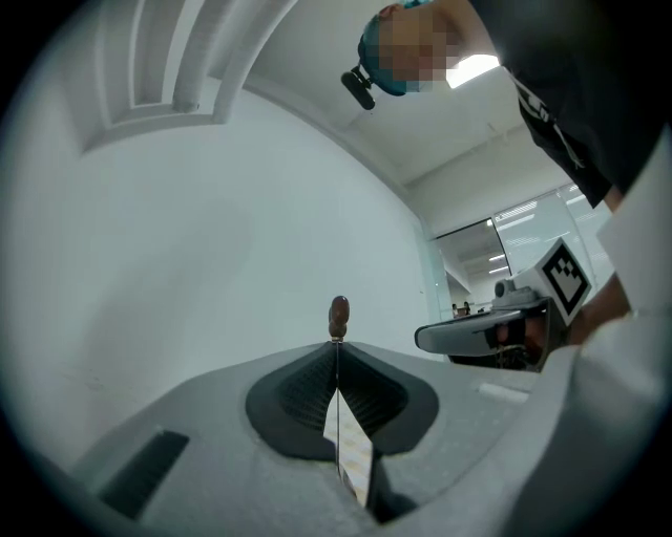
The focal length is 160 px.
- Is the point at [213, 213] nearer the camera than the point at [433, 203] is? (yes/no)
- yes
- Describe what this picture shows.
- A fisheye view shows a grey and black gripper near an object with a brown rounded end, while a person in a dark top and blue-green headwear leans in beside a device bearing a black-and-white square marker in a white room.
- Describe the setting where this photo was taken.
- It is an indoor room with plain white walls, a white ceiling and glass panels on the right.
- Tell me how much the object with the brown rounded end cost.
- I can't tell what it cost, because the photo doesn't show a price.
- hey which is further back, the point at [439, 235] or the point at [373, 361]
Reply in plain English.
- The point at [439, 235], by depth.
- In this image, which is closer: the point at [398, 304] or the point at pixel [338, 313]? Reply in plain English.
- The point at pixel [338, 313], it seems.
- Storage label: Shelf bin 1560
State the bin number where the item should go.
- The item should go in bin 1560.
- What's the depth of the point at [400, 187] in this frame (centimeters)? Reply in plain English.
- Roughly 225cm.
